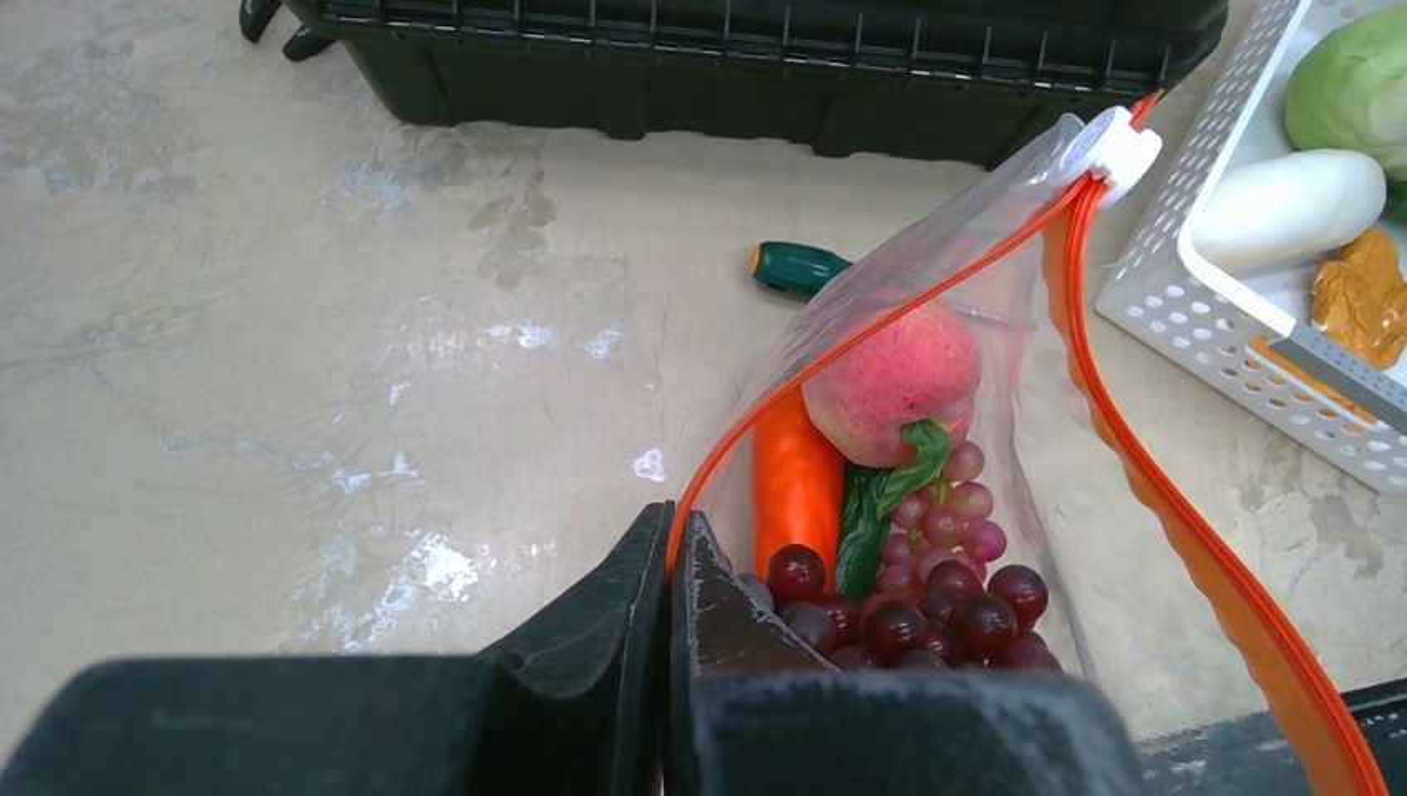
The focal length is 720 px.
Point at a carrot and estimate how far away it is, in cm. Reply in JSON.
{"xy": [798, 463], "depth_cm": 30.7}
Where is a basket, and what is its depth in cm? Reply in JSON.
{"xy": [1223, 324], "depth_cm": 35.3}
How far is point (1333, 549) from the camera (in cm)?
38.6
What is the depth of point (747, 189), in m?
0.41
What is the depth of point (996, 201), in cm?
13.3
